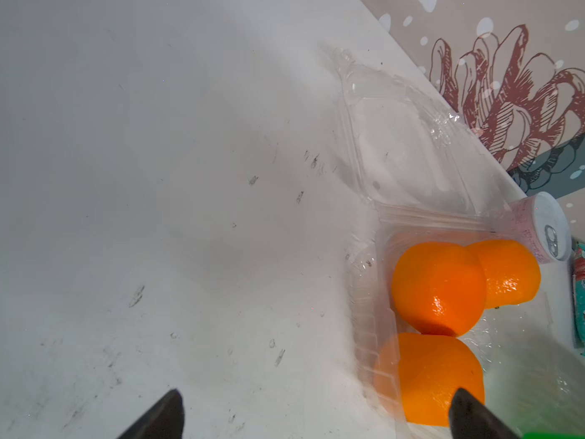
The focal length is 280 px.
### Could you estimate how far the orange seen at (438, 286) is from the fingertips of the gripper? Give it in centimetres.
14.5 centimetres

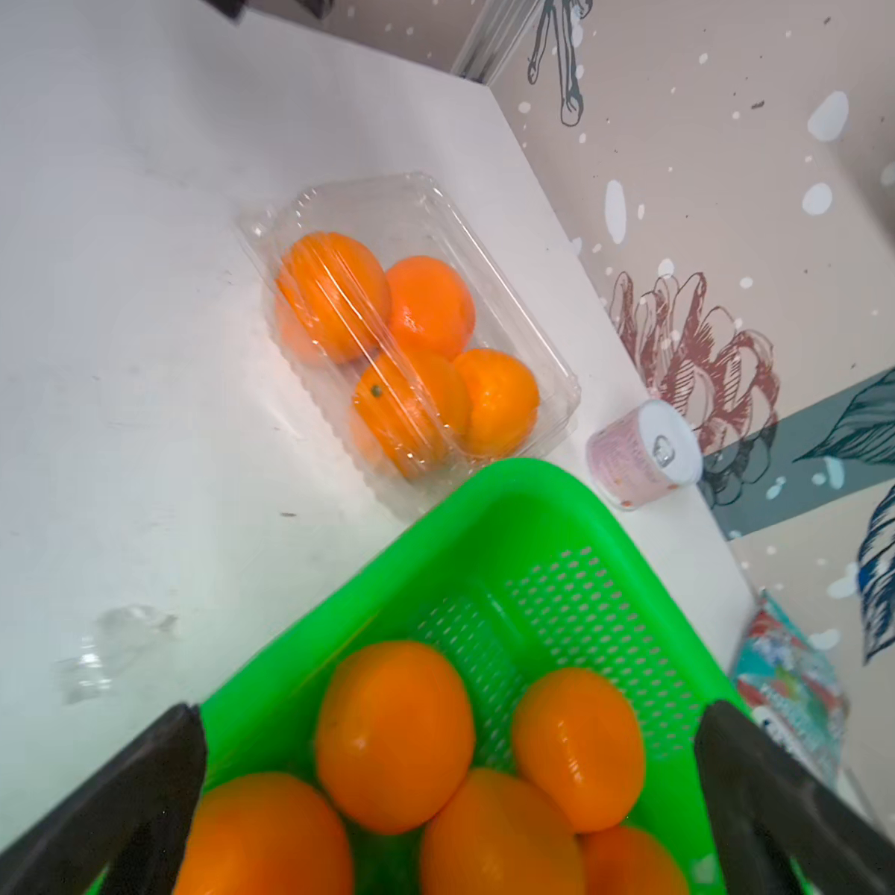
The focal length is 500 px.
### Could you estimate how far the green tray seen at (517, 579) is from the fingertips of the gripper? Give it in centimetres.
23.0 centimetres

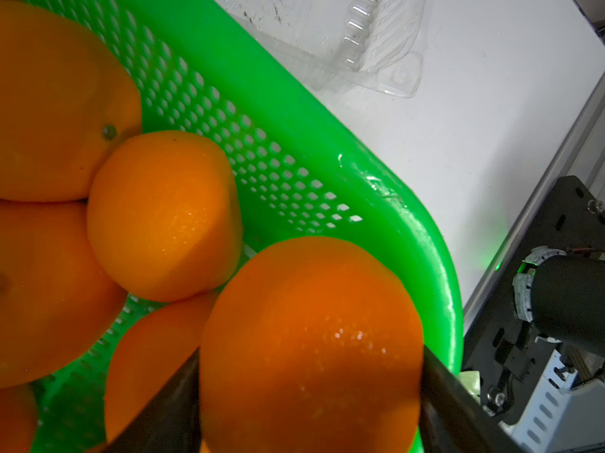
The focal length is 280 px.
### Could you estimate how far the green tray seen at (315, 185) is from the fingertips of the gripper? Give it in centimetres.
6.0 centimetres

